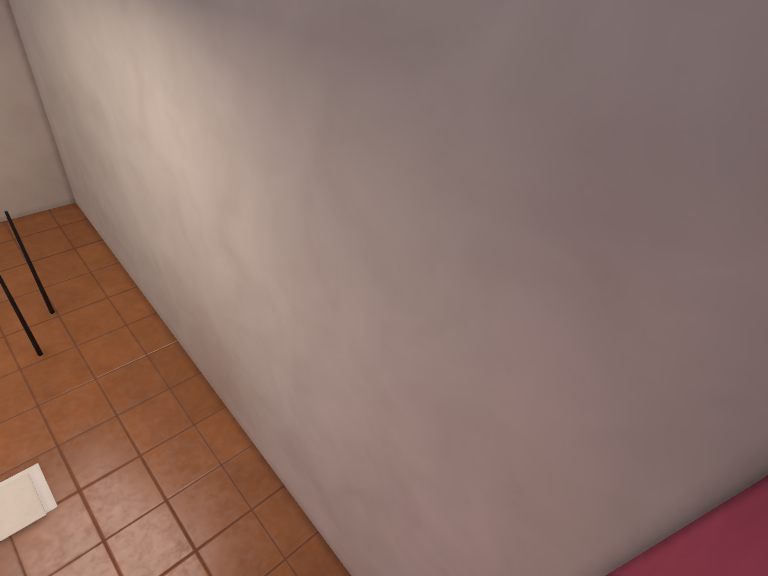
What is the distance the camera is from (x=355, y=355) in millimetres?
1425

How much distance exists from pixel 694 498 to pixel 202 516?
90.27 inches

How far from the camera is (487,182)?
2.726 feet

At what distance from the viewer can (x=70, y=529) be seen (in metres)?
2.266

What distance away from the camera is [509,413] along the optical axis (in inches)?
40.24

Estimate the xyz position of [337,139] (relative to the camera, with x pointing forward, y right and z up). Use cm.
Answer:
(108.9, -10.5, 33.6)

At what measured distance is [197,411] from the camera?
9.162 ft

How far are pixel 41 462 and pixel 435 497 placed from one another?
7.176 feet

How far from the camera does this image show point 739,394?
0.659 metres

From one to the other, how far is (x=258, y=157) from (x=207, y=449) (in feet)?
6.171

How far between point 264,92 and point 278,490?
2.067 metres

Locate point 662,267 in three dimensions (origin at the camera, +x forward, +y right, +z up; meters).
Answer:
(0.669, 0.387, 0.028)

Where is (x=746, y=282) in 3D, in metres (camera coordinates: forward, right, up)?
(0.600, 0.452, 0.007)

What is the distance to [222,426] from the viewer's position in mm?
2753

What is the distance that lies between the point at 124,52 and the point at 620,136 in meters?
1.906

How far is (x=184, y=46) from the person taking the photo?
1.460 meters

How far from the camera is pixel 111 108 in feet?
7.328

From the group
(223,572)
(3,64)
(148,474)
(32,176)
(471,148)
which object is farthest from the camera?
(32,176)

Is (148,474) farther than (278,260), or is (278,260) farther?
(148,474)

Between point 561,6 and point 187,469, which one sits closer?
point 561,6

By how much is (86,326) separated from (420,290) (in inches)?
111.33

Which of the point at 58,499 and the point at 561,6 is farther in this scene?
the point at 58,499

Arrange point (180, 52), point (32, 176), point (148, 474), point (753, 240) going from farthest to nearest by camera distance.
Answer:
point (32, 176) > point (148, 474) > point (180, 52) > point (753, 240)
